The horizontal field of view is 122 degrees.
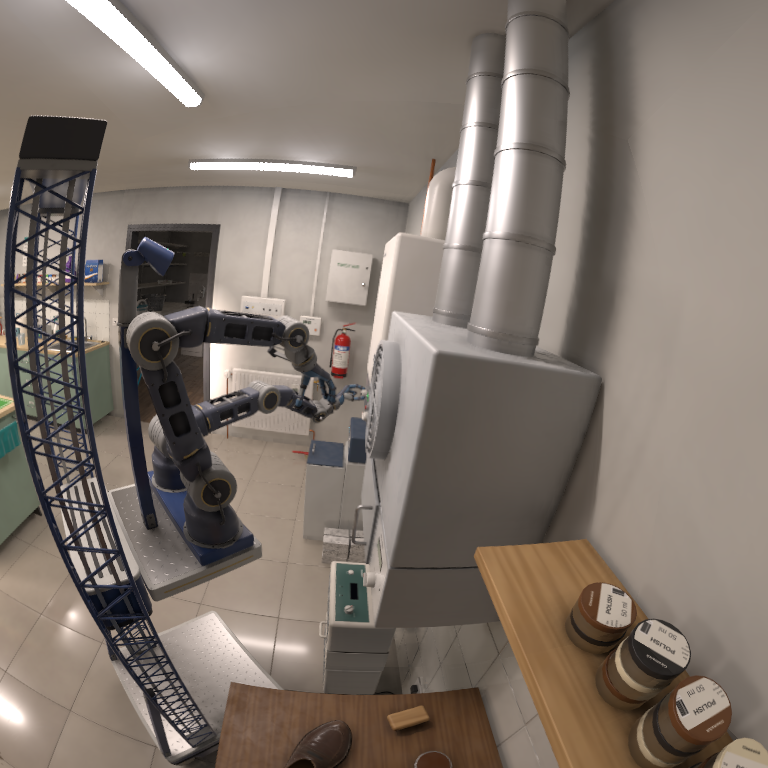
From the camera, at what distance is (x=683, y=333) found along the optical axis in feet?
1.162

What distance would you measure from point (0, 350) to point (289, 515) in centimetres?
382.8

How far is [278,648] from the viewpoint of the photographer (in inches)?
56.61

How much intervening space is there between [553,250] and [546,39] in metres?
0.417

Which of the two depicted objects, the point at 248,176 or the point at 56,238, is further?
the point at 56,238

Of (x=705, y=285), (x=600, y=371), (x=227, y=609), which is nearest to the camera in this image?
(x=705, y=285)

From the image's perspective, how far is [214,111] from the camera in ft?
3.958

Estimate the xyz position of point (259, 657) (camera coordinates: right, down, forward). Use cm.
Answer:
(-61.8, 135.8, 135.6)

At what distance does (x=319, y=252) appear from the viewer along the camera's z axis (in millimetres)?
3064

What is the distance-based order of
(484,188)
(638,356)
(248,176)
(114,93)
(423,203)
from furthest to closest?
(248,176) → (423,203) → (114,93) → (484,188) → (638,356)

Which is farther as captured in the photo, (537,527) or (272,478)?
(272,478)

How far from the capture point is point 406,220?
3057mm

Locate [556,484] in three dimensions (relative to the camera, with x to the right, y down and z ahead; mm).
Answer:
(305, 178, 571)

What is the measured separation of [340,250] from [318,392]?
1.365 metres

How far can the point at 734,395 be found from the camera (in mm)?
268

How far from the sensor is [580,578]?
392 millimetres

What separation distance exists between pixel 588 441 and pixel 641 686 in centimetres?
41.6

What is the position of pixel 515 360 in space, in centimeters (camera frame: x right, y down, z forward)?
(19.4, -3.5, 50.9)

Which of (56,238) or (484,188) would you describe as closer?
(484,188)

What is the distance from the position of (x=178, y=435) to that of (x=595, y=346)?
820 millimetres

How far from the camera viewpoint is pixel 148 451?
289.1 cm

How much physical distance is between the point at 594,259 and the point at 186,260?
23.495ft

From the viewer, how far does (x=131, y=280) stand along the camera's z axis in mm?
605
